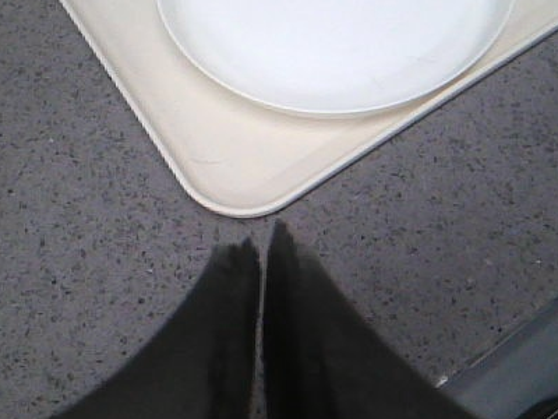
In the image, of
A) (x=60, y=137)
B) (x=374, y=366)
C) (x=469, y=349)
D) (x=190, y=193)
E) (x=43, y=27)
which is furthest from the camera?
(x=43, y=27)

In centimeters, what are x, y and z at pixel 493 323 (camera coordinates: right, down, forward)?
(8.7, 4.6, 28.8)

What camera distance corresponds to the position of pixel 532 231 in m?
0.302

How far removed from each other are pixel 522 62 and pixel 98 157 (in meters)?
0.212

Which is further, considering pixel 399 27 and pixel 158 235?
pixel 399 27

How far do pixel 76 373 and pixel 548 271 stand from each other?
0.201 m

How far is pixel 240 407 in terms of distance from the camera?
77mm

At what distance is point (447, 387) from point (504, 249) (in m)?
0.064

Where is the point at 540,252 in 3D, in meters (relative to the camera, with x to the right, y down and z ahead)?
(0.111, 0.018, 0.299)

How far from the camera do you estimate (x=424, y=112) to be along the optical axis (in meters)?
0.319

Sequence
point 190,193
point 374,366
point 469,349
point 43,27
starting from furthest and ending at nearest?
point 43,27
point 190,193
point 469,349
point 374,366

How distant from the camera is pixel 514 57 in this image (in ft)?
1.097

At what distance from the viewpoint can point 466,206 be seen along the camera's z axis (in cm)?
30.8

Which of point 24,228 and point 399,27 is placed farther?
point 399,27

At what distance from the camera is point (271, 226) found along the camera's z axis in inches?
12.16

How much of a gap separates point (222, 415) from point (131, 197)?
10.10 inches

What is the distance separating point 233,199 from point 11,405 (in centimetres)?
12.3

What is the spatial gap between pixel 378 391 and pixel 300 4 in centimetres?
30.2

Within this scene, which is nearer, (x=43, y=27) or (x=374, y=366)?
(x=374, y=366)

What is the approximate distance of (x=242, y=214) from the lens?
0.303 m

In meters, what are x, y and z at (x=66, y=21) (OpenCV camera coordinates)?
(-0.115, -0.101, 0.360)

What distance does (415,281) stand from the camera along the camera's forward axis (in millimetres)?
297

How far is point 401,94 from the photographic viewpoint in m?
0.323
